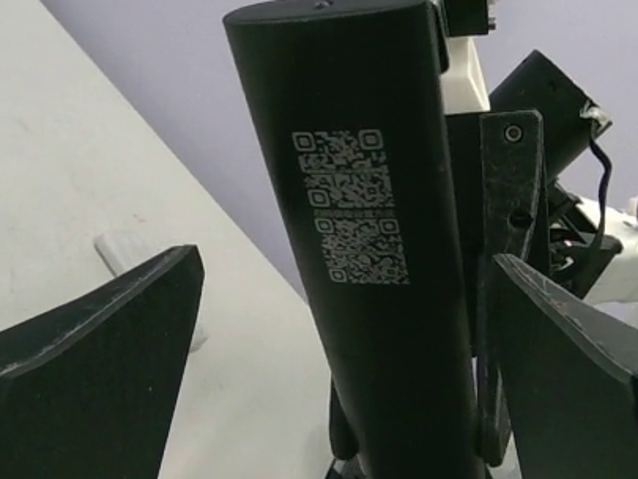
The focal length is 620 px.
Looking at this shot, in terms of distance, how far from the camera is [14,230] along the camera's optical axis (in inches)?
20.18

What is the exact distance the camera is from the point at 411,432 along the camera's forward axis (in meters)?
0.173

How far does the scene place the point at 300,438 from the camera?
2.025 ft

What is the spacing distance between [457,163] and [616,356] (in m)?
0.164

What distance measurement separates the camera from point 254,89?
11.4 cm

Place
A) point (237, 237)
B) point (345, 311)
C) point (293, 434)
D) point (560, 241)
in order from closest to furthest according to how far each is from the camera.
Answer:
point (345, 311) → point (560, 241) → point (293, 434) → point (237, 237)

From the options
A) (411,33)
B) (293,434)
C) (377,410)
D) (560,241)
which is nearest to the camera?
(411,33)

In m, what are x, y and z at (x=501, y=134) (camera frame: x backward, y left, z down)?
(-0.221, -0.067, -0.038)

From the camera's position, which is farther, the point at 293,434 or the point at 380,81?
the point at 293,434

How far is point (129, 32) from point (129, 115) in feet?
0.462

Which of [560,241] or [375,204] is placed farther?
[560,241]

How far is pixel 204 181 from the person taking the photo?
873 millimetres

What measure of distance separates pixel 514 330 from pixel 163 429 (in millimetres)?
73

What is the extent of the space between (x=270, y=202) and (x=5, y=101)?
0.346m

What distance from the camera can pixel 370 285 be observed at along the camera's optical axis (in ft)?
0.457

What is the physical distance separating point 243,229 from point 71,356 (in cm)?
78.1

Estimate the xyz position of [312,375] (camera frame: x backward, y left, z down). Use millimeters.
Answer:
(-717, 6, 153)

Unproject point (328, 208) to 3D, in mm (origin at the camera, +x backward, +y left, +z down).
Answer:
(-128, -2, -6)

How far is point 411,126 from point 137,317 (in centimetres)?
6.0

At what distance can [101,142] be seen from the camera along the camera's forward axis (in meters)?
0.715

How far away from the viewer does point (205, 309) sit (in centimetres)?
64.4

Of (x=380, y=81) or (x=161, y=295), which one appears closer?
(x=380, y=81)

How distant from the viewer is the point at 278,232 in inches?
33.75
